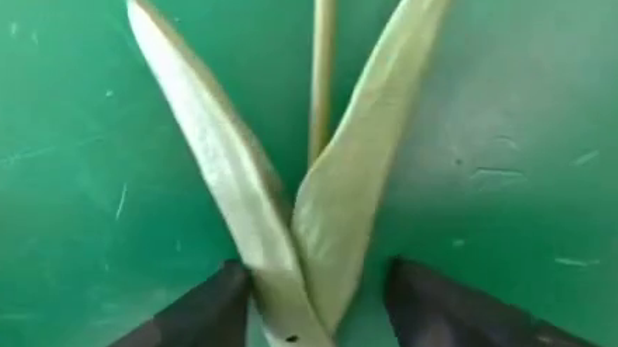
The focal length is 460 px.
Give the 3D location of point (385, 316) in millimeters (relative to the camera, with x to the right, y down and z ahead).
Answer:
(17, 33, 103)

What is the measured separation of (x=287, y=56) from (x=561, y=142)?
0.06 metres

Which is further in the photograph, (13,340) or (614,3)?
(13,340)

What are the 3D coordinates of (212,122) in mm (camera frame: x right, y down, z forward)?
(-18, -10, 87)

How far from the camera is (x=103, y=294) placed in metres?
0.11

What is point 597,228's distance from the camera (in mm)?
99

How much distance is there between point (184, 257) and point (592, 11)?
10.2cm

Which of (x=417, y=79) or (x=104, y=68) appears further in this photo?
(x=104, y=68)

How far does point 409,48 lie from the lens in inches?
3.31

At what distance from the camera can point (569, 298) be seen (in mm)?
101

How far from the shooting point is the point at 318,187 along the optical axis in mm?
86

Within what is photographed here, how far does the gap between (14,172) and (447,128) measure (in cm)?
10.5

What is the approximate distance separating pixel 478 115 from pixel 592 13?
2.9 cm

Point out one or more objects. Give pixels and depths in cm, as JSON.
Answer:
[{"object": "desk", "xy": [3, 111], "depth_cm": 11.0}]

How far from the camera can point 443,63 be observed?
9.9cm

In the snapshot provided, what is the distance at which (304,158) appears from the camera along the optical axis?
9.8 centimetres

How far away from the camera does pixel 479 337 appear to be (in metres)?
0.07
